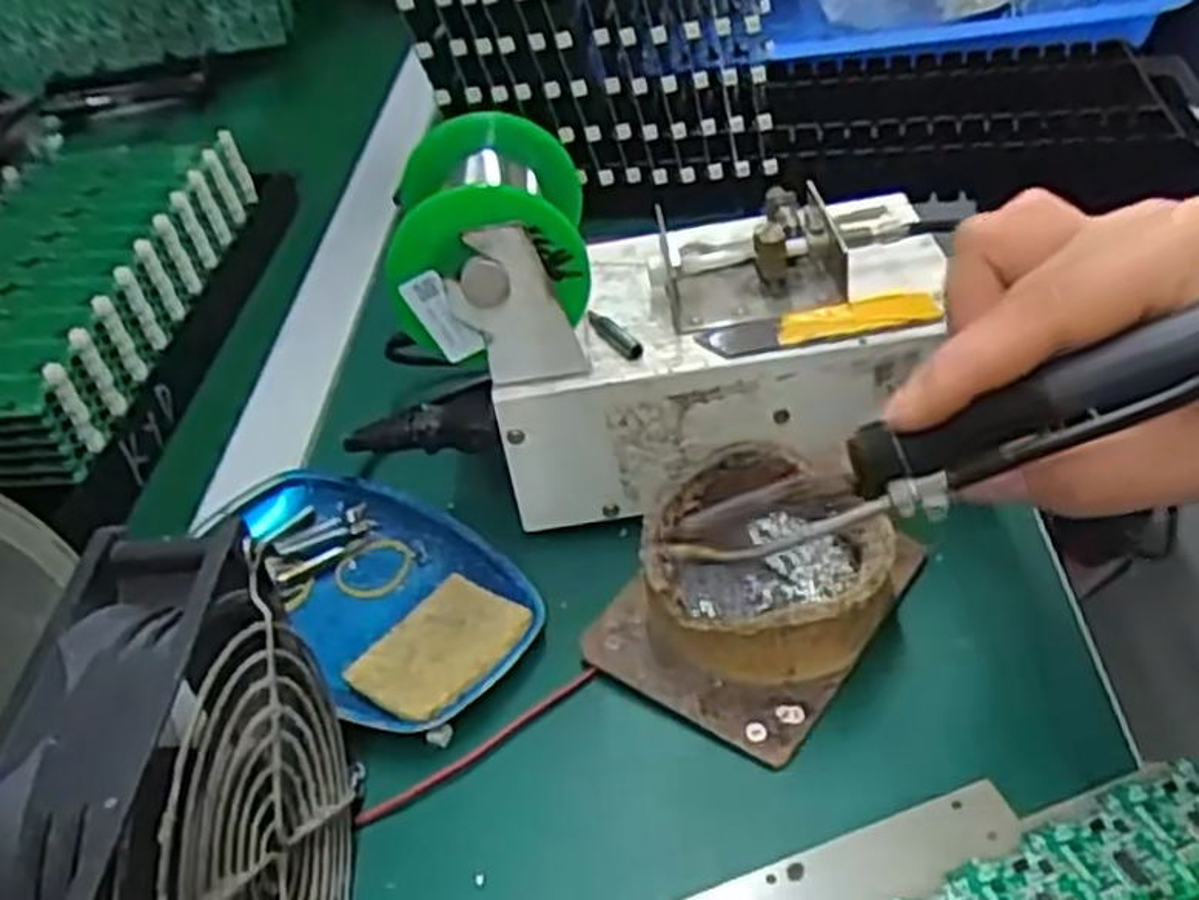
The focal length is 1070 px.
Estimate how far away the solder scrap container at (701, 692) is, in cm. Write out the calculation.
Opposite edges: (900, 532), (747, 756)
Real size ≈ 9.3 cm
Size in the image = √((900 - 747)² + (756 - 532)²) = 271 px
Depth = focal length × real size / size in the image = 1070 × 9.3 / 271 = 36.7 cm
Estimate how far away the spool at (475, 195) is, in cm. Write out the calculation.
Opposite edges: (441, 122), (443, 355)
Real size ≈ 8.6 cm
Size in the image = √((443 - 441)² + (355 - 122)²) = 233 px
Depth = focal length × real size / size in the image = 1070 × 8.6 / 233 = 39.5 cm
